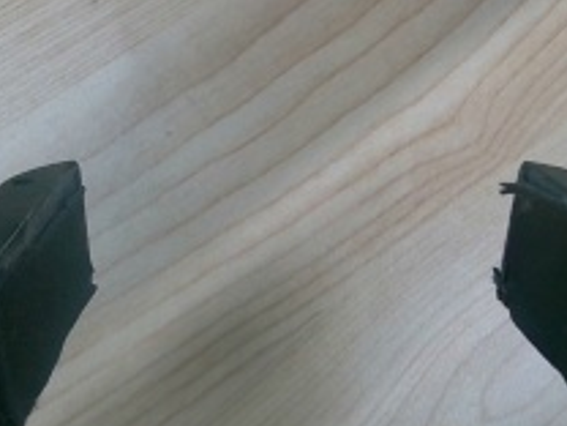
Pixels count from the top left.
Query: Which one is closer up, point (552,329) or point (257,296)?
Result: Comparing point (552,329) with point (257,296), the nearer to the camera is point (552,329).
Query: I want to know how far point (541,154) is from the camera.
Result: Along the camera's viewing axis, point (541,154) is 16.6 cm out.
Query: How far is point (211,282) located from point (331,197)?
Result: From point (211,282) to point (331,197) it is 3.8 cm.
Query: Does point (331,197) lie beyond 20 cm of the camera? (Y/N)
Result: N
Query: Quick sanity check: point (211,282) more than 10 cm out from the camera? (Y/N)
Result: Y
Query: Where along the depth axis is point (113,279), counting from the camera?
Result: Point (113,279) lies at roughly 14.3 cm from the camera.
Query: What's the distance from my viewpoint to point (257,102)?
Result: By my estimate, point (257,102) is 15.9 cm from the camera.
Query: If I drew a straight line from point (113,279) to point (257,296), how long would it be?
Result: distance from point (113,279) to point (257,296) is roughly 3.6 cm
